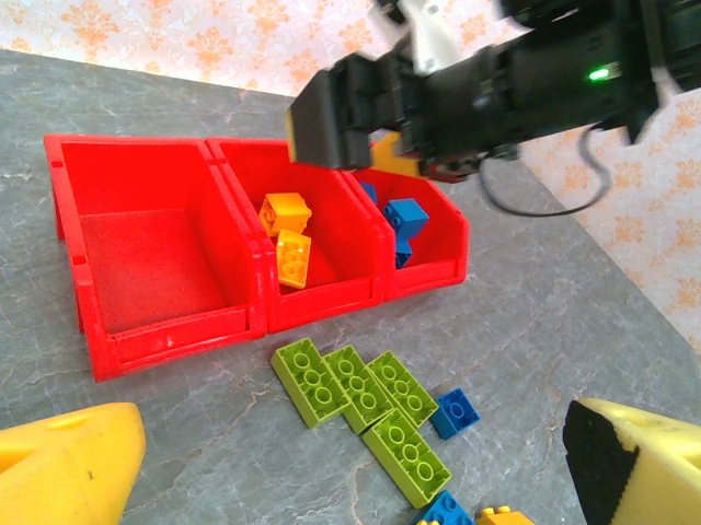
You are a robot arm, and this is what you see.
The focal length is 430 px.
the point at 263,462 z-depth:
11.8 inches
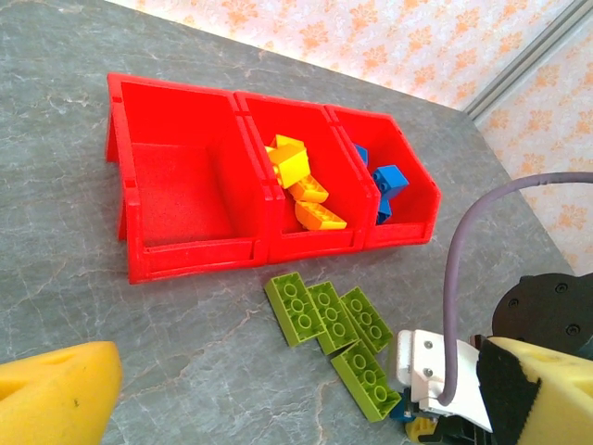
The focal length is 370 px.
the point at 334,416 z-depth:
12.6 inches
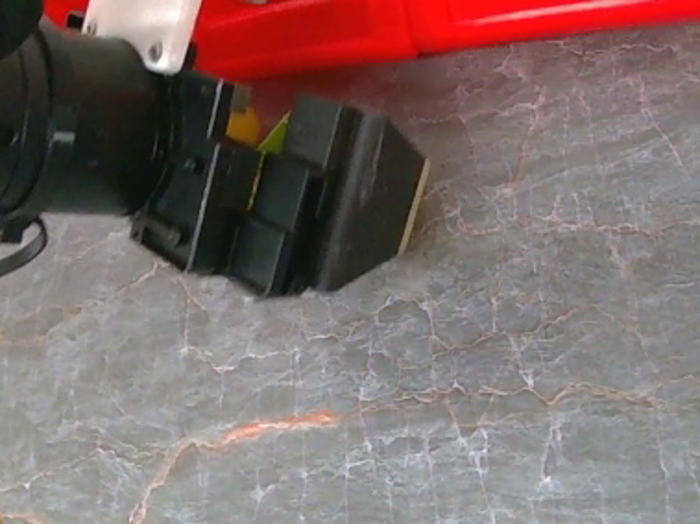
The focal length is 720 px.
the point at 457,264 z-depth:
10.3 inches
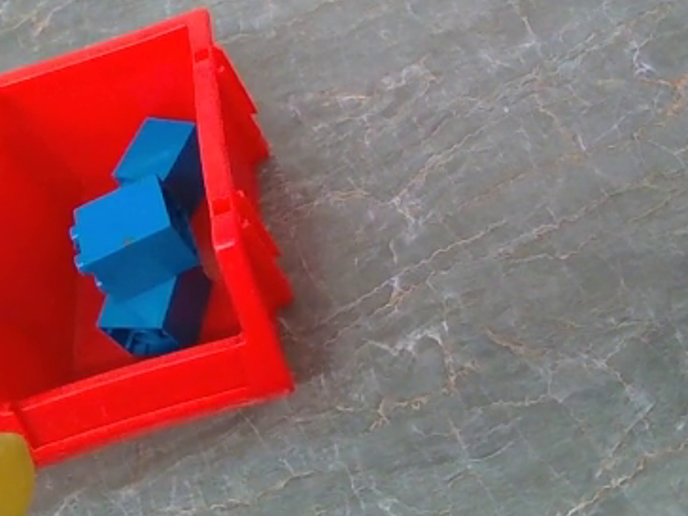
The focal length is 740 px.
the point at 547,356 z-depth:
11.9 inches
